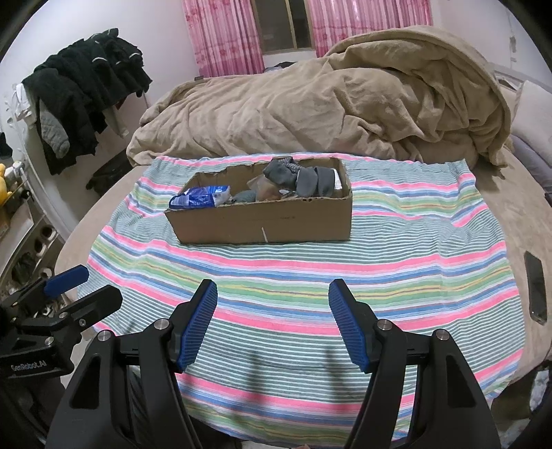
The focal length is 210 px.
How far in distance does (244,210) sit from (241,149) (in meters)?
0.319

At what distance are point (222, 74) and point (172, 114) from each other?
2337 millimetres

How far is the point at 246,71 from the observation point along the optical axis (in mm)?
2176

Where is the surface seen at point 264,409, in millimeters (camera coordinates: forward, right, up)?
(161, -9, -192)

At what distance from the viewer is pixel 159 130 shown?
23.76 inches

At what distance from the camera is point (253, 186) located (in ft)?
1.148

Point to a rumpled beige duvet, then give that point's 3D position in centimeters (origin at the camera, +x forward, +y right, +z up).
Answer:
(328,104), at (38.7, 11.7, 25.9)

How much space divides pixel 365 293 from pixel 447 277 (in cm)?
12.8

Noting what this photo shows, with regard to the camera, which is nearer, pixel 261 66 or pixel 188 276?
pixel 188 276

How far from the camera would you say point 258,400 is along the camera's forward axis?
16.8 centimetres

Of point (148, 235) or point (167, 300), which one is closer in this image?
point (167, 300)

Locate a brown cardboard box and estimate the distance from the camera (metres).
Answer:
(269, 225), 0.265 metres

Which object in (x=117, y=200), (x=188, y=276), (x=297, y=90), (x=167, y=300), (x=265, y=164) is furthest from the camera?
(x=117, y=200)

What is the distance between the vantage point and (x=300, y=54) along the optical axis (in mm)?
1998

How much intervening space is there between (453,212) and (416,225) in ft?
0.413

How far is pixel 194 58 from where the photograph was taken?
212.8cm

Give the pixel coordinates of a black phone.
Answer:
[535, 290]

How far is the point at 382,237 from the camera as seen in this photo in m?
0.267

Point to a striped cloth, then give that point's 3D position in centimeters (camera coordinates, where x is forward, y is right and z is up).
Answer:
(380, 269), at (23.6, 13.2, -5.3)

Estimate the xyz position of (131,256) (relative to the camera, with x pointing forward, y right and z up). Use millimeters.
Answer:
(341, -272, -57)

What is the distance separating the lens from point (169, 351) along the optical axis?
6.2 centimetres
